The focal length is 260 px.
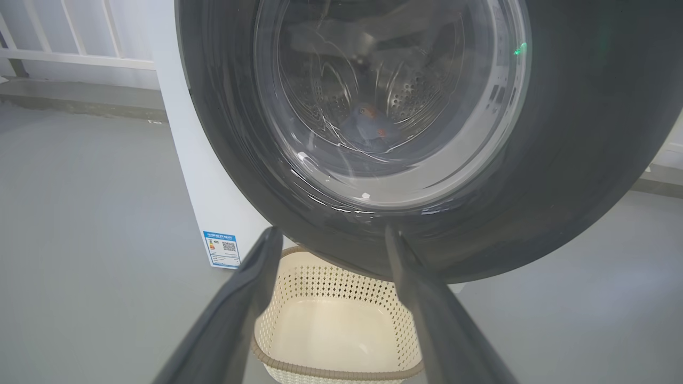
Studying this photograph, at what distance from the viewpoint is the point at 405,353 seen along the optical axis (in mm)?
397

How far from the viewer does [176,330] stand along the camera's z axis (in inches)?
18.06

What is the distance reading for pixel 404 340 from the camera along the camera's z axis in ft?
1.367
